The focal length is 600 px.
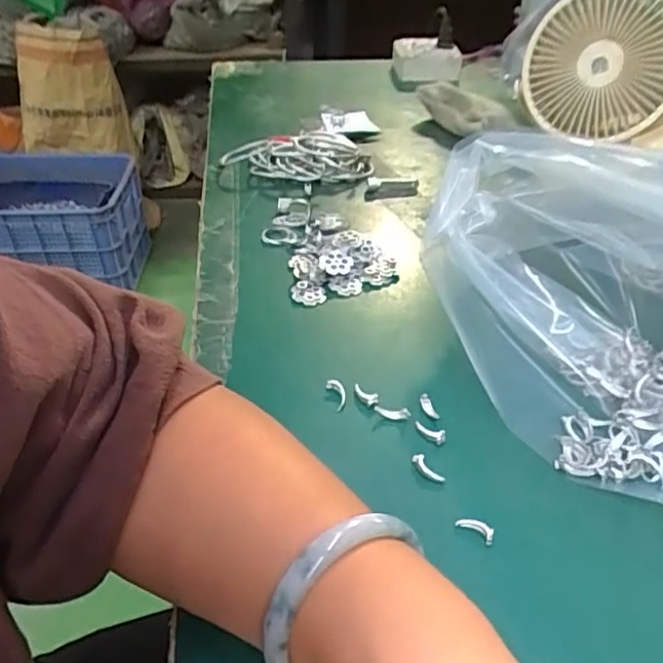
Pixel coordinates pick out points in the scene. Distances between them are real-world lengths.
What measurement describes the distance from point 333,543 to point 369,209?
401 mm

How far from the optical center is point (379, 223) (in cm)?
54.0

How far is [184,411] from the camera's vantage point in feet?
0.83

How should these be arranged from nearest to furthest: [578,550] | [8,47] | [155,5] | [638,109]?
[578,550] → [638,109] → [155,5] → [8,47]

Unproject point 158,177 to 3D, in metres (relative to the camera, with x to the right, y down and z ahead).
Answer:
(-0.554, -0.494, 1.906)

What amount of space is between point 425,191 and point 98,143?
1242 mm

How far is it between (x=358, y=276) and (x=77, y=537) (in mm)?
285

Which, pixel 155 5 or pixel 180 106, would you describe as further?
pixel 180 106

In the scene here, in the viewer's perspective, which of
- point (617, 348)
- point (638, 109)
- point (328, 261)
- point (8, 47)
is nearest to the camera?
point (617, 348)

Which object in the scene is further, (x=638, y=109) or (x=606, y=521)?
(x=638, y=109)

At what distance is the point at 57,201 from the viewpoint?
5.305 ft

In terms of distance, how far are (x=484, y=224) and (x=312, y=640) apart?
302 millimetres

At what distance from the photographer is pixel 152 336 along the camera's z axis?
25.1 cm

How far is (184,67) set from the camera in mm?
1576

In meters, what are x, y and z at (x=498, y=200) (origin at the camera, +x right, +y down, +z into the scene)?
(0.113, -0.089, 0.404)

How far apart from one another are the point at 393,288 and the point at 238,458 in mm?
252

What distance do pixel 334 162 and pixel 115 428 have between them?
0.41m

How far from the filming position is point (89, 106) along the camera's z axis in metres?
1.44

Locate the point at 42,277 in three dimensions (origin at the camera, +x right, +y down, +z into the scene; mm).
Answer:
(-126, -23, 259)

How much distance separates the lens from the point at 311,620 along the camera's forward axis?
187 mm

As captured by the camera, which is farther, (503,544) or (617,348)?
(617,348)

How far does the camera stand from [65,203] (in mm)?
1613

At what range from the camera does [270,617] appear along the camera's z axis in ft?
0.63
